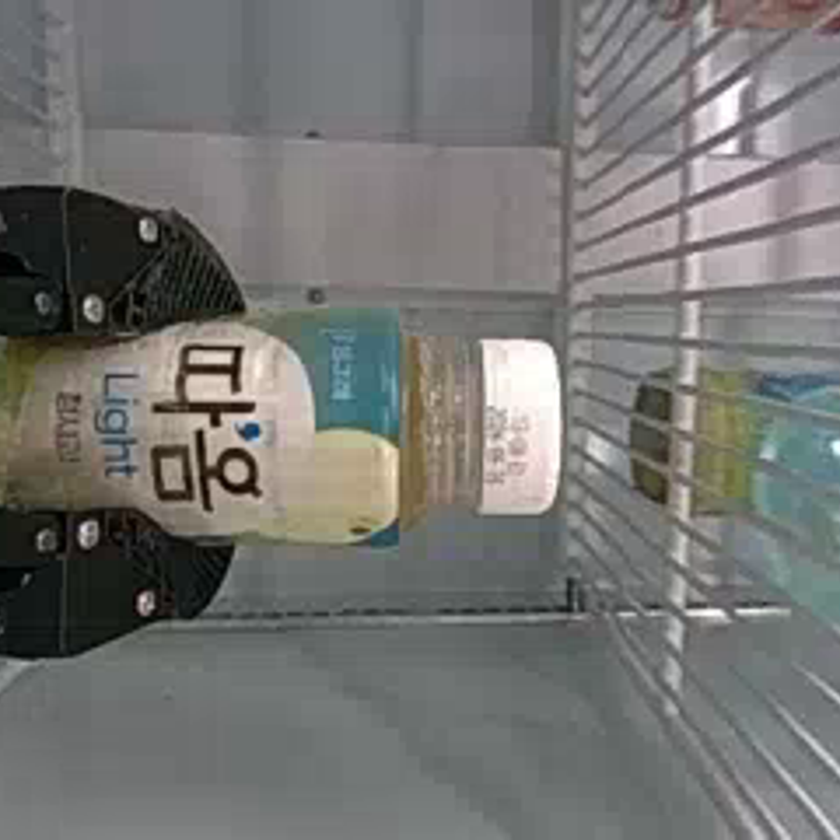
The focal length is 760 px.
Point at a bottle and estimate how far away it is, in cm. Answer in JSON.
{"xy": [292, 428], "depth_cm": 14.8}
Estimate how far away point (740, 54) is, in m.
0.461
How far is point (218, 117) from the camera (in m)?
0.436
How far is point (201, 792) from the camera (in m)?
0.273
